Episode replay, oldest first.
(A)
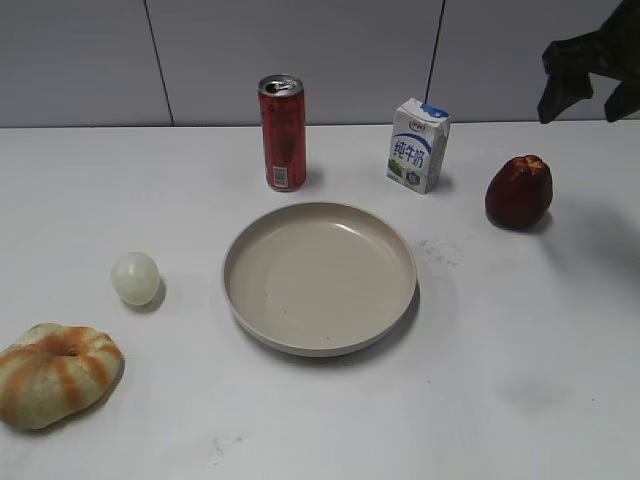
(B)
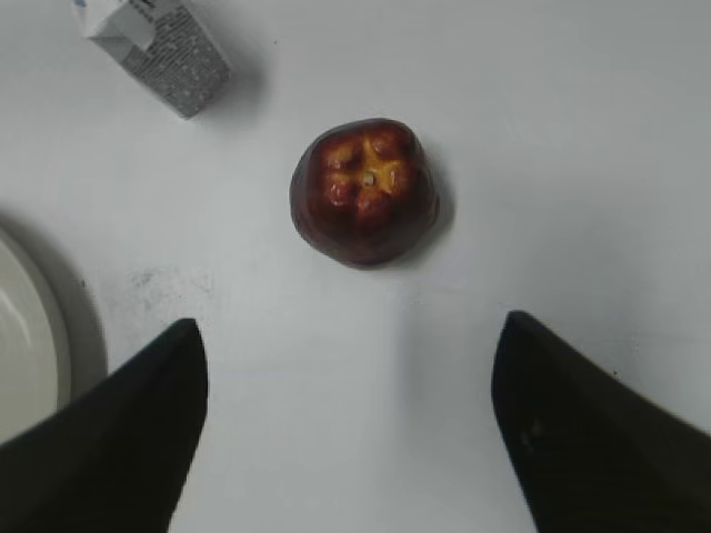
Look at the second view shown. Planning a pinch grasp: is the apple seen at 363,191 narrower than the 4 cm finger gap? no
